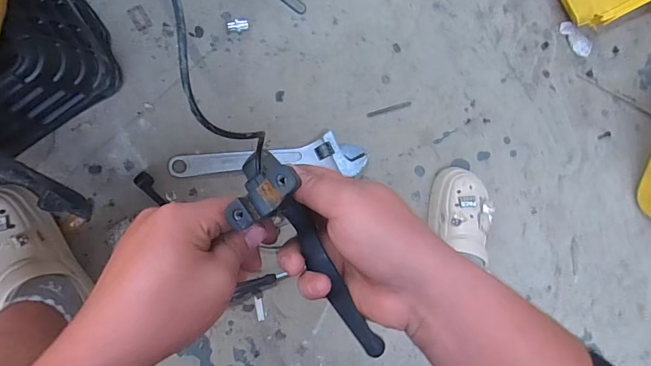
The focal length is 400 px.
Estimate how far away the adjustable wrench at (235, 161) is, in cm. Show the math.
Edges: (171, 157), (367, 156)
True span parallel to the image plane ~ 36.2 cm
Apparent span = sqrt((367 - 171)**2 + (157 - 156)**2) = 196 px
Depth = focal length * true span / apparent span = 400 * 36.2 / 196 = 73.9 cm
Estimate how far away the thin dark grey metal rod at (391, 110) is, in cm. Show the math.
Edges: (366, 116), (411, 103)
True span parallel to the image plane ~ 9.2 cm
Apparent span = sqrt((411 - 366)**2 + (116 - 103)**2) = 47 px
Depth = focal length * true span / apparent span = 400 * 9.2 / 47 = 78.3 cm
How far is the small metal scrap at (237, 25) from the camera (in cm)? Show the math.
Edges: (226, 25), (249, 25)
True span parallel to the image plane ~ 4.1 cm
Apparent span = 249 - 226 = 23 px
Depth = focal length * true span / apparent span = 400 * 4.1 / 23 = 71.3 cm
